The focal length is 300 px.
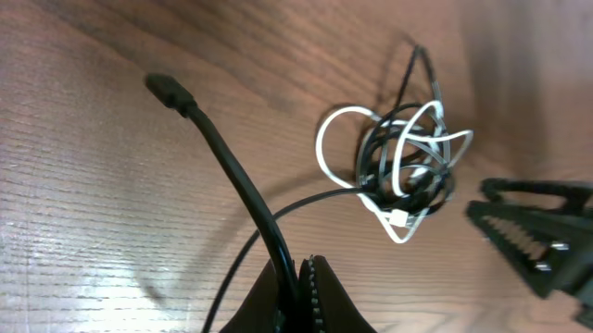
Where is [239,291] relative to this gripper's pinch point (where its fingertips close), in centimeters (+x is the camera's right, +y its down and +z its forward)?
(-4.4, 5.9, 12.8)

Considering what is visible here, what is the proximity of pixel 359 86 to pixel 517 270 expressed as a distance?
0.614 feet

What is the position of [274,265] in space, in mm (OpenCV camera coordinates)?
(-7, 26, 80)

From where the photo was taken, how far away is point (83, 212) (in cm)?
16.7

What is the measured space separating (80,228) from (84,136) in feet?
0.171

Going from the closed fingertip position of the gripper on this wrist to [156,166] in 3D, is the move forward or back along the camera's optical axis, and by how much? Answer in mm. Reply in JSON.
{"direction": "forward", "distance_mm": 87}

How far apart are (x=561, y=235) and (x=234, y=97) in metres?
0.234

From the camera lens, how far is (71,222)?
0.165 meters

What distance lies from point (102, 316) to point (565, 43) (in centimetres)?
62.1

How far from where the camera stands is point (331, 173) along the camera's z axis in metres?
0.248

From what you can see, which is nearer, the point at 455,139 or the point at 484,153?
the point at 455,139

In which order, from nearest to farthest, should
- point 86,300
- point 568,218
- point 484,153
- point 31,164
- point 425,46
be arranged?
point 31,164, point 86,300, point 568,218, point 425,46, point 484,153

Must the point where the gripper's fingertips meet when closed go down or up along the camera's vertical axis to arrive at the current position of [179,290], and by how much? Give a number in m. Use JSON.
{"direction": "down", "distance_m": 0.049}

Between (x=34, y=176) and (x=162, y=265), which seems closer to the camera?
(x=34, y=176)

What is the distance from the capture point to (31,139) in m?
0.152

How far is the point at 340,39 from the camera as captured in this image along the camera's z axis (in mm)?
235

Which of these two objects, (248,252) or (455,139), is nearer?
(248,252)

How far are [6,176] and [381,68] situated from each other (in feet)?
0.856

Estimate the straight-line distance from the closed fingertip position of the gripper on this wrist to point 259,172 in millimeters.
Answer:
129

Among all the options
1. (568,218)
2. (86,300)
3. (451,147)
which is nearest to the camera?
(86,300)

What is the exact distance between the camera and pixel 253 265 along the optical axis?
22.6 cm

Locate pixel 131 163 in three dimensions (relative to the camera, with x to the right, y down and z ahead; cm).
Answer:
(-9.9, -0.2, 17.5)

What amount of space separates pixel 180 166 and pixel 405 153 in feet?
0.666

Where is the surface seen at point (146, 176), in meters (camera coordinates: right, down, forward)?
(-0.092, 0.006, 0.181)

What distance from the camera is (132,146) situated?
0.174 m

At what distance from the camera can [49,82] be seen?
0.497 feet

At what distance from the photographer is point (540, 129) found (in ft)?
1.403
